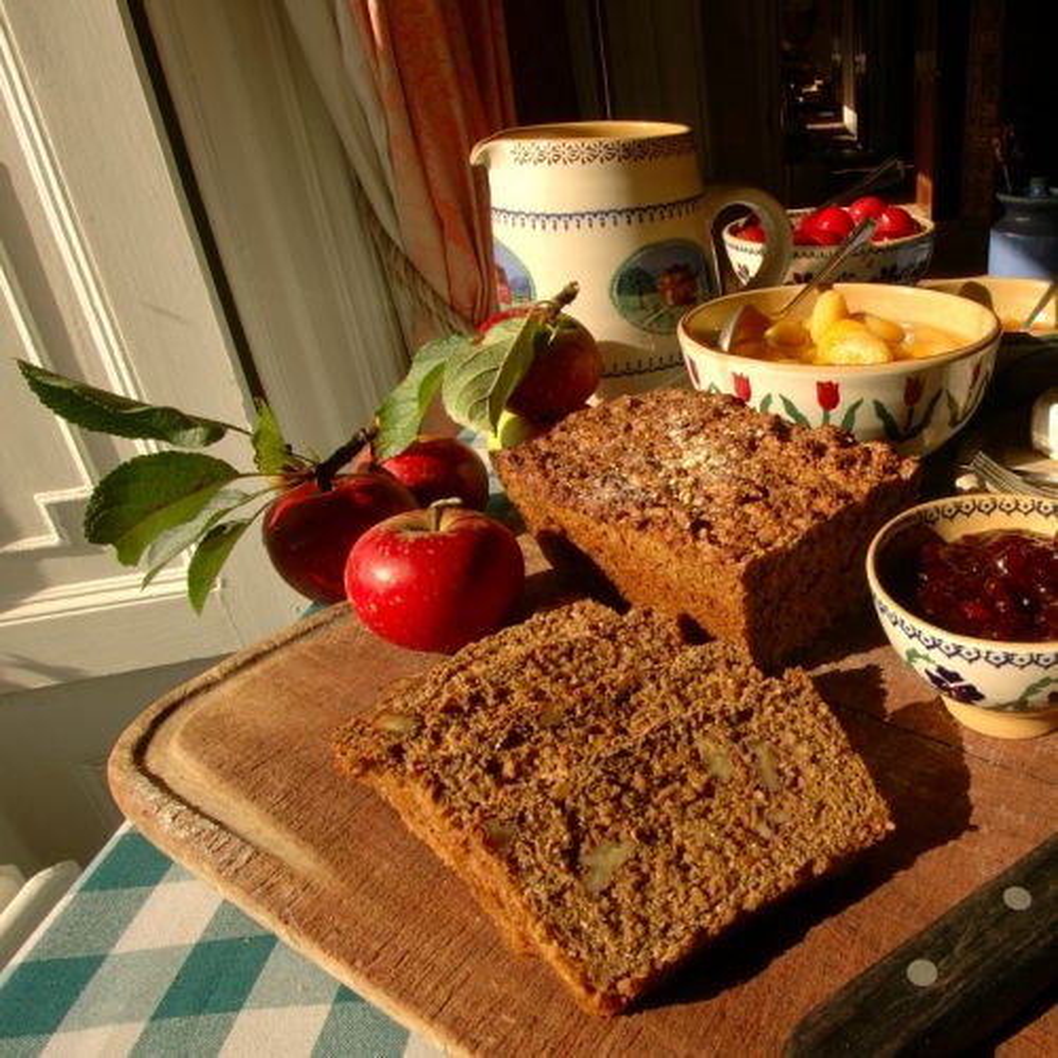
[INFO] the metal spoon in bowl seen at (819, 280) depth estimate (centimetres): 68.3
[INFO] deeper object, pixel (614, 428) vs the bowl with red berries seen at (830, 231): bowl with red berries seen at (830, 231)
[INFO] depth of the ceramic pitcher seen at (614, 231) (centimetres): 69.8
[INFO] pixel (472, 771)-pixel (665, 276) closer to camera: pixel (472, 771)
